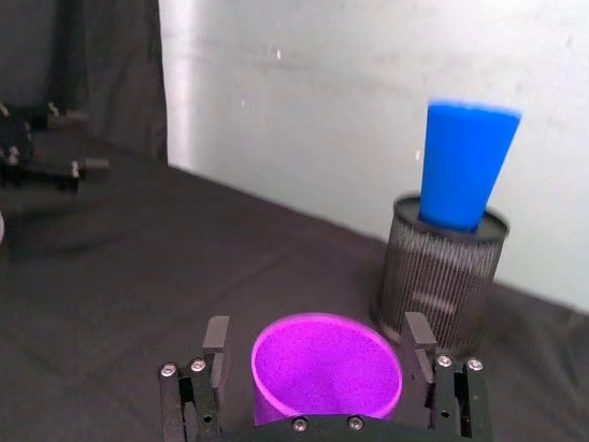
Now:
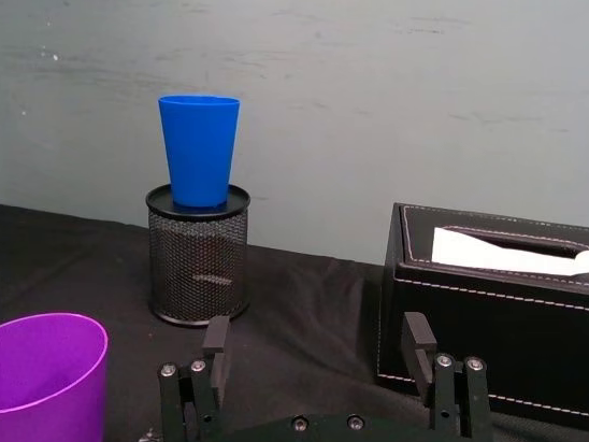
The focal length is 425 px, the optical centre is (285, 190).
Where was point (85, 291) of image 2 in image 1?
[306, 285]
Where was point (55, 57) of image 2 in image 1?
[278, 53]
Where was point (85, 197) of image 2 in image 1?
[283, 186]
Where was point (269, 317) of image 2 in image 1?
[504, 362]
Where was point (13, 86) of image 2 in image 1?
[239, 78]
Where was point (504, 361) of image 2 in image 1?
out of view
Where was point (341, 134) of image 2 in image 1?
[578, 159]
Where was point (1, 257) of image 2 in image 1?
[231, 234]
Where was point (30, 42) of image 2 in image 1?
[260, 39]
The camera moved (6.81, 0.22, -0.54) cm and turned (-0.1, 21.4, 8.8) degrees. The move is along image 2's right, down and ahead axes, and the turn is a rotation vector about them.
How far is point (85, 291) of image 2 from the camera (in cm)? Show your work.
Same point in image 1: (306, 285)
Lens distortion: small
With the camera's turn undone = (306, 285) rotated by (0.1, -21.4, -8.8) degrees = (158, 297)
Shift in x = 158 - 85 = 73 px
Pixels from centre = 158 - 285 = -127 px
Depth = (focal length · move right - pixels from centre · move ahead) / shift = (425 · 6.81 - (-127) · (-0.54)) / 73 = (2894.25 - 68.58) / 73 = 2825.67 / 73 = 38.7 cm
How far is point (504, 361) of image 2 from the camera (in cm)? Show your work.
Same point in image 1: out of view, so can't triangulate
Depth by eye ≈ 25.7 cm
